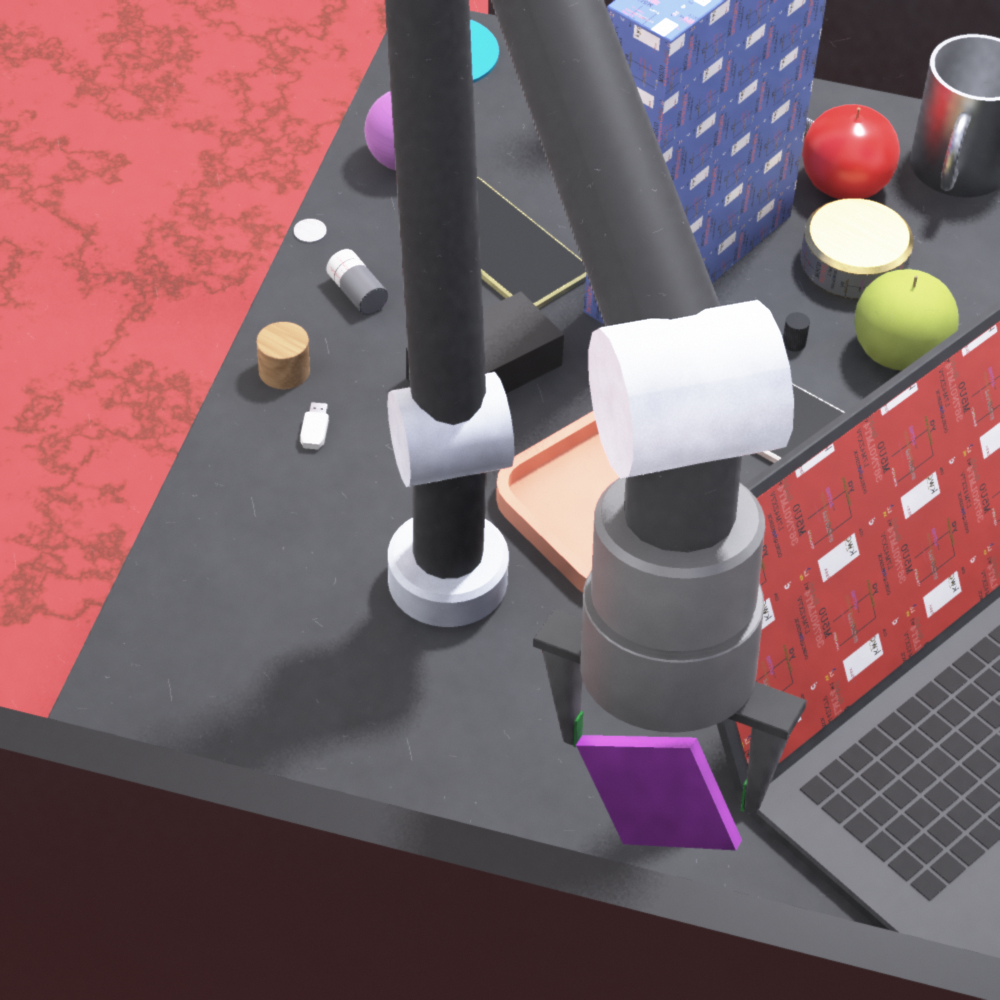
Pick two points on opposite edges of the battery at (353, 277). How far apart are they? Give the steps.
True size ≈ 5.6 cm
Endpoints: (334, 255), (380, 308)
Apparent size = √((380 − 334)² + (308 − 255)²) = 70 px
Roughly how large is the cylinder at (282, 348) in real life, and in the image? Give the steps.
True size ≈ 4.9 cm
Endpoints: (281, 322), (285, 388)
Apparent size = √((285 − 281)² + (388 − 322)²) = 66 px
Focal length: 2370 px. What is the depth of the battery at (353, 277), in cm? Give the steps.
Distance = focal length × true size ÷ apparent size = 2370 × 5.6 ÷ 70 = 189.6 cm
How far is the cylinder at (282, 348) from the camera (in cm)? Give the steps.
Distance = focal length × true size ÷ apparent size = 2370 × 4.9 ÷ 66 = 176.0 cm
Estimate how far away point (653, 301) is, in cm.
98.0
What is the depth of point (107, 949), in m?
1.109
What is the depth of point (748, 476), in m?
1.726
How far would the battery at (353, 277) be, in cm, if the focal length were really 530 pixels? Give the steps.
Distance = focal length × true size ÷ apparent size = 530 × 5.6 ÷ 70 = 42.4 cm
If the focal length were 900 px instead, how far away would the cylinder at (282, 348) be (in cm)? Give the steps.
Distance = focal length × true size ÷ apparent size = 900 × 4.9 ÷ 66 = 66.8 cm
